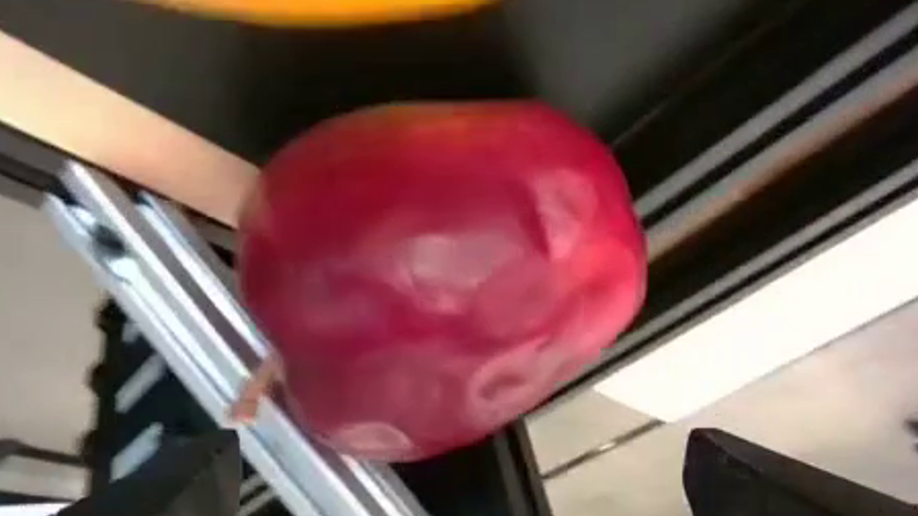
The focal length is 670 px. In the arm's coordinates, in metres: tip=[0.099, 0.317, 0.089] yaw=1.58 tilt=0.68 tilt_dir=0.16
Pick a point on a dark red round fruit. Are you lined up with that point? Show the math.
Dark red round fruit: at (445, 271)
Going straight down, the gripper lands at: (460, 336)
Gap right in the image ≈ -0.002 m
Gap up in the image ≈ 0.011 m
Image right, in the arm's axes = (cos(yaw), sin(yaw)) = (cos(1.58), sin(1.58)) = (-0.009, 1.000)
Image up, in the arm's axes = (-sin(yaw), cos(yaw)) = (-1.000, -0.009)
Move = gap right × image right + gap up × image up = -0.002 × (-0.009, 1.000) + 0.011 × (-1.000, -0.009) = (-0.011, -0.002) m
New position = tip + move = (0.099, 0.317) + (-0.011, -0.002) = (0.088, 0.315) m
Length of the move = √((-0.011)² + (-0.002)²) = 0.011 m
Lined up (within 0.02 m)? 0.011 < 0.02, so yes
